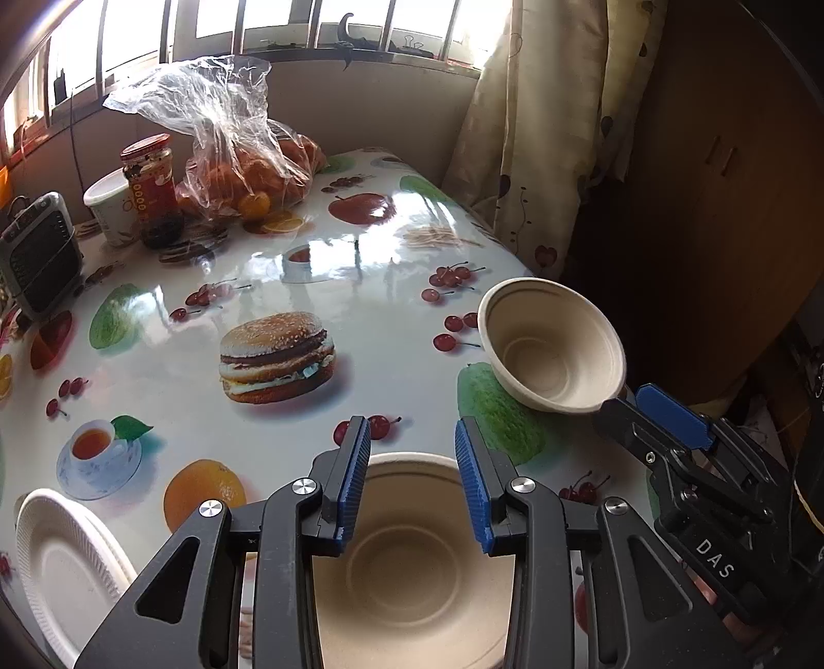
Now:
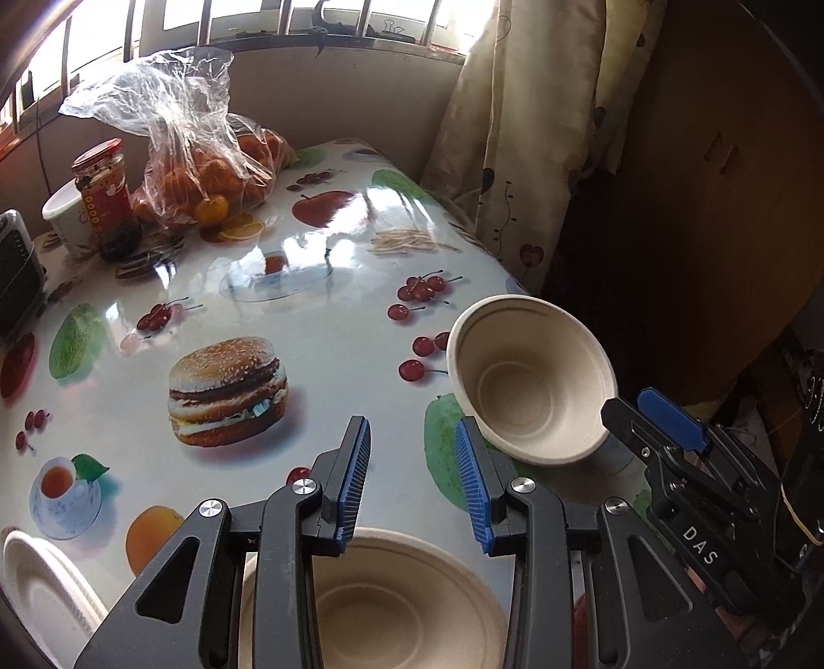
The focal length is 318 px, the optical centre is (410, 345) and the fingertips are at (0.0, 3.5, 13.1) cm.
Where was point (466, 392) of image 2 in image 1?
[496, 354]
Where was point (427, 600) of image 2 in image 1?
[465, 539]
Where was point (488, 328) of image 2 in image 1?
[510, 307]
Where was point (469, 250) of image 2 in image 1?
[491, 246]
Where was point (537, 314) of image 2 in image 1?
[552, 295]
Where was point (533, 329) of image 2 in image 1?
[549, 309]
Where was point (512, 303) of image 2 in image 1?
[530, 285]
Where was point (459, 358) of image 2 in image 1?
[488, 327]
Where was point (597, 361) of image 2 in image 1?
[607, 337]
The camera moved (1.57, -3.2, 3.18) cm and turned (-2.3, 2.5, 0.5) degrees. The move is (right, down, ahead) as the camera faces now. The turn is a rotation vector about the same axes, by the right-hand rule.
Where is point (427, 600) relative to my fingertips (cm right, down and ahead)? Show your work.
Match in image 1: (465, 539)
Lens distortion: too large to triangulate
Depth ~ 12.4 cm
Right of the camera ~ 0.9 cm
Down from the camera ~ 13.1 cm
From the fingertips = (right, down, depth) - fingertips = (0.9, 13.1, 12.4) - (0.0, 3.5, 13.1) = (0.9, 9.6, -0.7) cm
Between the fingers? no
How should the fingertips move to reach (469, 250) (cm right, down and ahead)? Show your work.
Match in image 1: (491, 246)
Lens distortion: too large to triangulate
Depth ~ 32.9 cm
Right of the camera ~ 6.5 cm
Down from the camera ~ -10.3 cm
From the fingertips = (right, down, depth) - fingertips = (6.5, -10.3, 32.9) - (0.0, 3.5, 13.1) = (6.5, -13.8, 19.8) cm
Between the fingers? no
